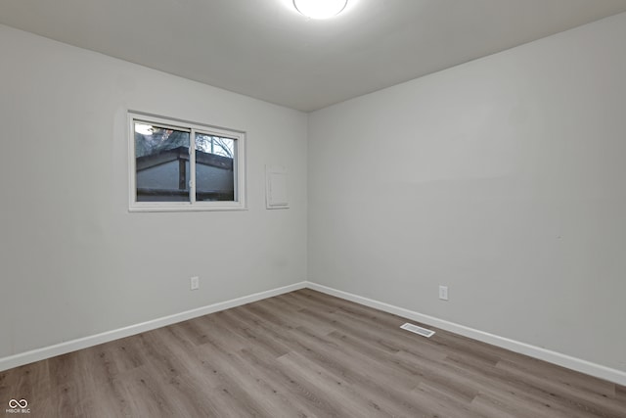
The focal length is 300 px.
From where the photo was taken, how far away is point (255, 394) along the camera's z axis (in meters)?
1.94

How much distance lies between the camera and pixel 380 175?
3426 mm

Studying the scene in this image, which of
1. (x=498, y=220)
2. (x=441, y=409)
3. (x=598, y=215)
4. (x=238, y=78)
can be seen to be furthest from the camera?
(x=238, y=78)

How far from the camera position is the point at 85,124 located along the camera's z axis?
2514 mm

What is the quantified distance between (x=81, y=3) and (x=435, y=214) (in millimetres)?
3190

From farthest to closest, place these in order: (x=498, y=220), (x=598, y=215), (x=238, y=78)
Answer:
(x=238, y=78) → (x=498, y=220) → (x=598, y=215)

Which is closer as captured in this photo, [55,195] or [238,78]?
[55,195]

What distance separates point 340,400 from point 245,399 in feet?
1.94

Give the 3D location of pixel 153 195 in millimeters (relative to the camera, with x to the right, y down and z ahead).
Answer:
(-1589, -136, 2990)

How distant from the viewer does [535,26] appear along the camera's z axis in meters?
2.17

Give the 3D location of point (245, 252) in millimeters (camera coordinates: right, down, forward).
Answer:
(-806, 518, 3621)

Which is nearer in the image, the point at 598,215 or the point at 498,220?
the point at 598,215

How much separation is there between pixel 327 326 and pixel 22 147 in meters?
2.92

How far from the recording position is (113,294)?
8.75 ft

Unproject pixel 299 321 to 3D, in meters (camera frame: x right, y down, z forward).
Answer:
(-0.14, 1.16, 3.10)

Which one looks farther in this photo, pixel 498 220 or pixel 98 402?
pixel 498 220

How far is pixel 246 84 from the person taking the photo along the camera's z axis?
325cm

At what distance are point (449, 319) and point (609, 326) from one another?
1115 millimetres

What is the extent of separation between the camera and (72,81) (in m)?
2.45

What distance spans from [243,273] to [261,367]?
4.86 ft

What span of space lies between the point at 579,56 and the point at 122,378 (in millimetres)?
3975

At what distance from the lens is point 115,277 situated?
2680mm

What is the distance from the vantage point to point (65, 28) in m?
2.21
